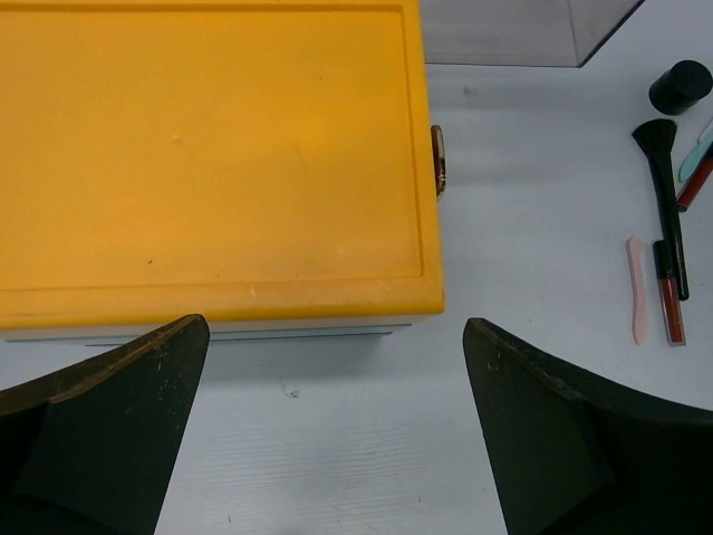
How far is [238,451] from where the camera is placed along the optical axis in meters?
0.377

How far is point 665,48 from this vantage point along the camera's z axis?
0.490 metres

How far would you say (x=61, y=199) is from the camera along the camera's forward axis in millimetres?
181

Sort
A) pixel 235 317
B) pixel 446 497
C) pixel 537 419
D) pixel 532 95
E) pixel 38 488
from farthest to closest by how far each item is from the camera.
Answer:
pixel 532 95
pixel 446 497
pixel 235 317
pixel 537 419
pixel 38 488

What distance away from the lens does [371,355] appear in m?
0.402

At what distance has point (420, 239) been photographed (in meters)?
0.184

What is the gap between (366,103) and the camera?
0.199 meters

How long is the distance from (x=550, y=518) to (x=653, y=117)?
0.521 m

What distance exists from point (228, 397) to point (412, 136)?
0.295 m

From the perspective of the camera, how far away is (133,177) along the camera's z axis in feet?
0.608

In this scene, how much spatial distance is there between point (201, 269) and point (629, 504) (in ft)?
0.519

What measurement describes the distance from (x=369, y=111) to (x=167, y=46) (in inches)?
3.86

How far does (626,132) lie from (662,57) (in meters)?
0.105

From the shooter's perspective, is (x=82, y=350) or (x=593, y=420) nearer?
(x=593, y=420)

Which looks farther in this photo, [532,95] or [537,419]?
[532,95]

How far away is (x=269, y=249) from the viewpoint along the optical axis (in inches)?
7.14

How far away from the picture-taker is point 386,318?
0.193 meters

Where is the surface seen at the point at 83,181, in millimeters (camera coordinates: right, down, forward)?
(-117, -37, 183)

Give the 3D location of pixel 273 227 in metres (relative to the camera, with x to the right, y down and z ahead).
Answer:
(-0.035, -0.017, 0.184)

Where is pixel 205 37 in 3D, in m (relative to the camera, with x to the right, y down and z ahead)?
(-0.070, -0.107, 0.202)

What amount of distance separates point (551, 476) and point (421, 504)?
0.334 metres

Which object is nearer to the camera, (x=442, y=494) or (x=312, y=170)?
(x=312, y=170)

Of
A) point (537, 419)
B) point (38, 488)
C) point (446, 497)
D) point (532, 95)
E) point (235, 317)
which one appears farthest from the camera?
point (532, 95)
